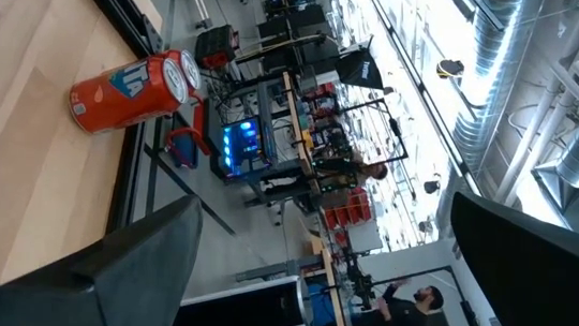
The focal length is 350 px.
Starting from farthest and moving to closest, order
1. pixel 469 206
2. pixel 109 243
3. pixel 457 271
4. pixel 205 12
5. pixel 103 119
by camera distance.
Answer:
pixel 457 271 → pixel 205 12 → pixel 103 119 → pixel 469 206 → pixel 109 243

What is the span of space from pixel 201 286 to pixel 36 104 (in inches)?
91.02

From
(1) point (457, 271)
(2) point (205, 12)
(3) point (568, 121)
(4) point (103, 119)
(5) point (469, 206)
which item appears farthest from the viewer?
(1) point (457, 271)

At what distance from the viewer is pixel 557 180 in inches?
103.04

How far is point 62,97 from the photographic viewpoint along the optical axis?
0.389m

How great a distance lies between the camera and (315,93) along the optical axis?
369.6cm

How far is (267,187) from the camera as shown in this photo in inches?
144.02

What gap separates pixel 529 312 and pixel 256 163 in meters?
3.145

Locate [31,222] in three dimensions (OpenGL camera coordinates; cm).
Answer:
(-23.3, -5.4, -31.2)

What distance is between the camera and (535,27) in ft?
9.783

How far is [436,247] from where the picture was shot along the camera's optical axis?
14.151 ft

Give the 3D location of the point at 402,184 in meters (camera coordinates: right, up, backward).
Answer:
(1.512, -0.291, -4.672)

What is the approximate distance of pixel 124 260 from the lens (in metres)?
0.068

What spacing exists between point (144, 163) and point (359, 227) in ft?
6.964

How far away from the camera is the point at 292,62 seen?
347.9 cm

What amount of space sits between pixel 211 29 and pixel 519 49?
9.423 ft

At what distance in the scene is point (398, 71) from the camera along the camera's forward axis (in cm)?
483.1

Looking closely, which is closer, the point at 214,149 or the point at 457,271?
the point at 214,149

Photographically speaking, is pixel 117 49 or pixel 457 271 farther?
pixel 457 271

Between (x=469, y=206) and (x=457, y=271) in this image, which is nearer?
(x=469, y=206)

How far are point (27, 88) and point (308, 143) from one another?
292.3 centimetres

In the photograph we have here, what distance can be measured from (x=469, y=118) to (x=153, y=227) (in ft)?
14.241

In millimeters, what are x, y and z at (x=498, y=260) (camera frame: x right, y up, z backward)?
(52, -24, -86)
